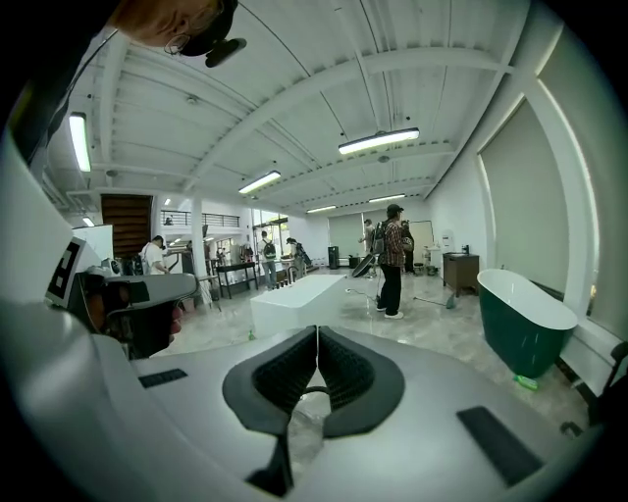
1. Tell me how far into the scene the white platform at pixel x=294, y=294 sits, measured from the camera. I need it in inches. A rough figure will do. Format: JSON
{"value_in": 70}
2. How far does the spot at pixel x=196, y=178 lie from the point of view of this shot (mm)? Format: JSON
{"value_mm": 2260}
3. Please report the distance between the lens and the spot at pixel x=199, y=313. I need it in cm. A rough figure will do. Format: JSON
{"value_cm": 252}
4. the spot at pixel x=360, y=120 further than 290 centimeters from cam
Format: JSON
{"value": false}
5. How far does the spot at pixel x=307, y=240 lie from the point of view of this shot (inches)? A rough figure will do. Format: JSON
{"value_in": 213}
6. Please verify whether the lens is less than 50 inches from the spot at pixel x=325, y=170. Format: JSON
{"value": false}
